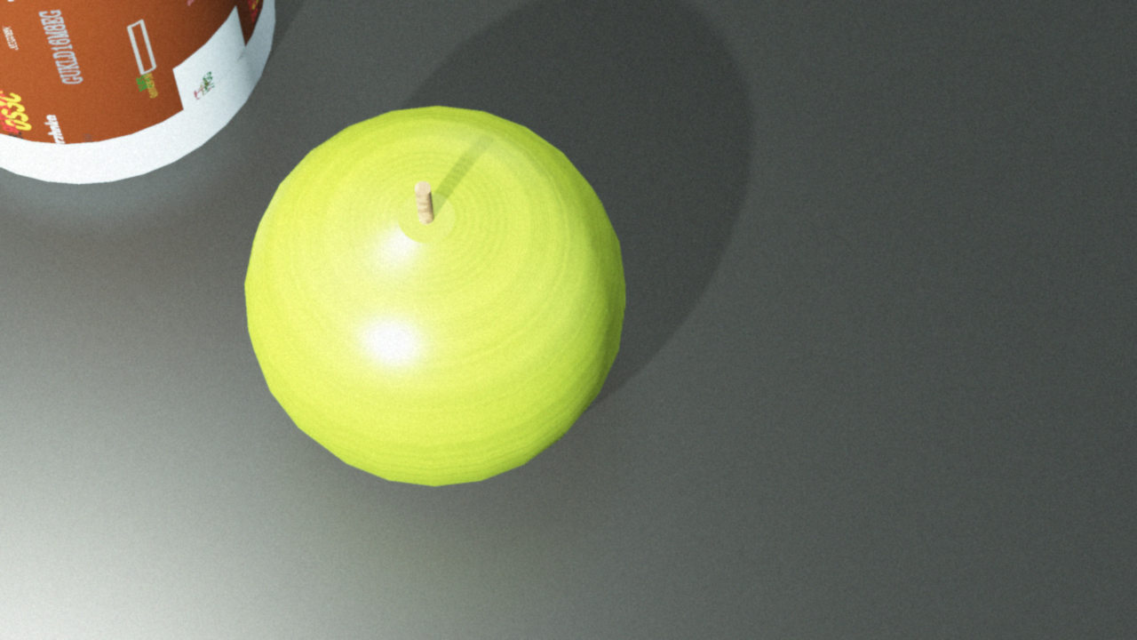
Question: Compute the depth of the point at 333,300 in camera coordinates. A rough figure will do.
Answer: Roughly 0.47 m.

Question: What is the distance between the camera and the point at 326,149? A rough figure will do.
Answer: 0.49 m or so.

Question: What's the camera's distance to the point at 967,418? A rough figure will do.
Answer: 0.52 m from the camera.

Question: Estimate the camera's range to the point at 340,268. A rough figure will do.
Answer: The point at 340,268 sits about 0.47 m away.

Question: Measure how far the point at 333,300 and the point at 523,70 are from each other. A rough figure will do.
Answer: 0.09 m or so.

